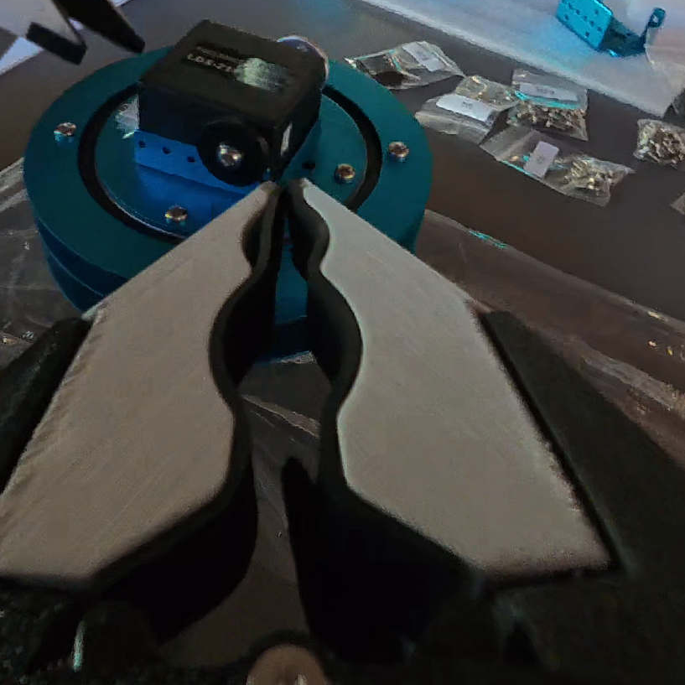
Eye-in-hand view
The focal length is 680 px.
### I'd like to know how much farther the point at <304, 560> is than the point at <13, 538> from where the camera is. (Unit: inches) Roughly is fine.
5 in

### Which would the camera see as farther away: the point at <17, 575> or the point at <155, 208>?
The point at <155, 208>

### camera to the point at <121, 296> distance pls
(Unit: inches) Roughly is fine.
4 in

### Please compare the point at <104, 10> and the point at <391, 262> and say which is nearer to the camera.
The point at <391, 262>

